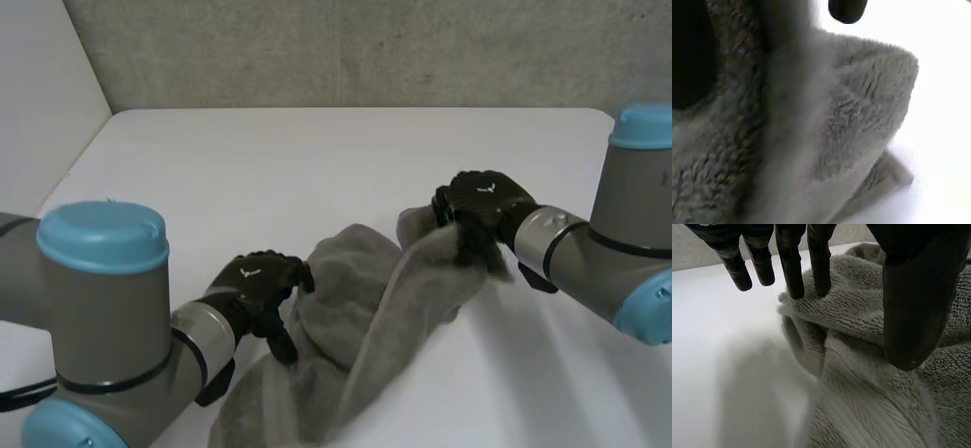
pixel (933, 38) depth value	18.2 in
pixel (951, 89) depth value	15.6 in
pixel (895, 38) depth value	17.0 in
